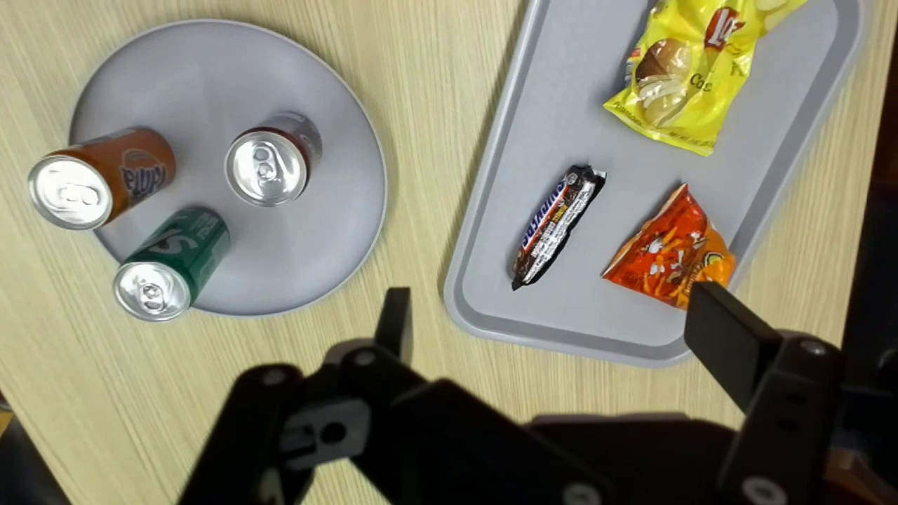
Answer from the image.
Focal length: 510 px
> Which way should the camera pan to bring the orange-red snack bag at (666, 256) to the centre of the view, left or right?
right
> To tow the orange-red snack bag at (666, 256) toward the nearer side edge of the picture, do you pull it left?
no
